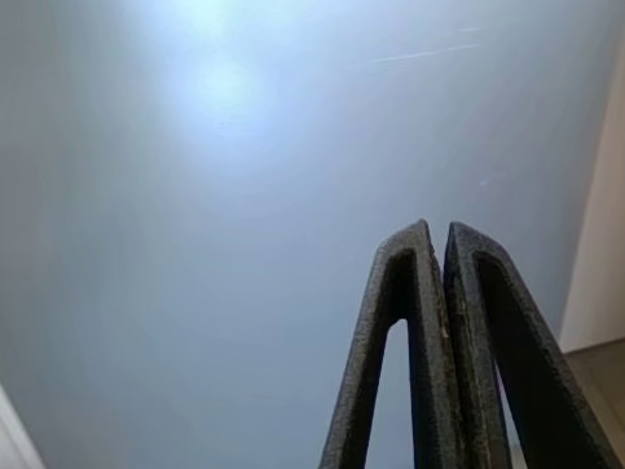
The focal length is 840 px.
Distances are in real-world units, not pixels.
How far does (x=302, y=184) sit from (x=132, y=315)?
211 mm

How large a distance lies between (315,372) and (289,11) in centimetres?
43.6

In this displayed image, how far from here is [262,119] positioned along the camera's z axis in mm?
709

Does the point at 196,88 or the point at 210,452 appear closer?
the point at 196,88

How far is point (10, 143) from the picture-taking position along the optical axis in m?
0.669

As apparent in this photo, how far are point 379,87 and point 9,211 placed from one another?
32.3 centimetres

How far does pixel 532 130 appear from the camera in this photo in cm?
78.7

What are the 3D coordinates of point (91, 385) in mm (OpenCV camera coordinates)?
(-225, 154, 867)

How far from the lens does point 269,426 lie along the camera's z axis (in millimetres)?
988

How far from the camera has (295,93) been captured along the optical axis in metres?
0.700

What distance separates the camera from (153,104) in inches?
26.64

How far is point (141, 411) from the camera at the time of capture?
914 millimetres

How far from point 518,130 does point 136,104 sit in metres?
0.347

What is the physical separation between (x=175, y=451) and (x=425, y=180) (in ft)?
1.445

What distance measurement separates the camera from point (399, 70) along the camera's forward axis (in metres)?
0.710

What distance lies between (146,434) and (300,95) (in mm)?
450

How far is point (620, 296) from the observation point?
1.103 m

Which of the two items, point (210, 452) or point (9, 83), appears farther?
point (210, 452)

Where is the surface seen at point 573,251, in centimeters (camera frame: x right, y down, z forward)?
(29.0, 1.9, 91.6)

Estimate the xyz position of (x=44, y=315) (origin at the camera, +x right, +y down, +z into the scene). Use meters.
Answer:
(-0.247, 0.075, 0.792)
